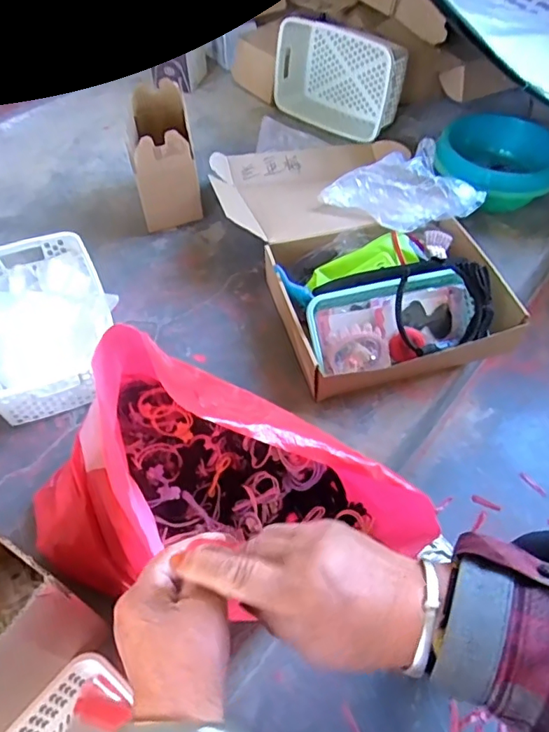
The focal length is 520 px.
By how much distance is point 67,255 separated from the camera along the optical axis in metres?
0.850

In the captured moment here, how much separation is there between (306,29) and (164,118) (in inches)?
18.96

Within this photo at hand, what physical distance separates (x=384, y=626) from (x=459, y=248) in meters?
0.723

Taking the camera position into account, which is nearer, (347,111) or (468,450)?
(468,450)

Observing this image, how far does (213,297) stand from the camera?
0.900 metres

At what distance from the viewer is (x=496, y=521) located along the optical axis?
84.3 cm

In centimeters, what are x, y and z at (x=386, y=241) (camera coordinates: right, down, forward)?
(17.9, -19.9, 84.1)

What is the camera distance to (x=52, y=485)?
66.2cm

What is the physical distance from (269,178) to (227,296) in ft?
1.133

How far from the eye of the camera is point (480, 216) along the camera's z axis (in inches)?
43.08

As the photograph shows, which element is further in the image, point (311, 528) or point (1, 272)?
point (1, 272)

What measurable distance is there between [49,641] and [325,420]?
1.405 feet

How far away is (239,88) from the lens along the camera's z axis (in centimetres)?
138.8

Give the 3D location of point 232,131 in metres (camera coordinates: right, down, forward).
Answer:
(-0.101, -0.571, 1.274)

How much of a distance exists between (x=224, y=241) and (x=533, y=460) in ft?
2.276

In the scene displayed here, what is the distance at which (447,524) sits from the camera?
83.6 cm

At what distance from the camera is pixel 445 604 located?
0.288 metres

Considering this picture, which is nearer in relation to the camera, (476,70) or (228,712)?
(228,712)

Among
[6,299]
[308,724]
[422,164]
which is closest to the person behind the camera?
[308,724]

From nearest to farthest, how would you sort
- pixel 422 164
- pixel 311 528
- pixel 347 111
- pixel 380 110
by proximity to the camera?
pixel 311 528 < pixel 422 164 < pixel 380 110 < pixel 347 111

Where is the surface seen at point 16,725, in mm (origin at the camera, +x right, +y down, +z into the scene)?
(-242, 337, 491)

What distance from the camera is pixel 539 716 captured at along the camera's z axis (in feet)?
0.876

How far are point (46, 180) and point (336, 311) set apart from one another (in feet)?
2.438
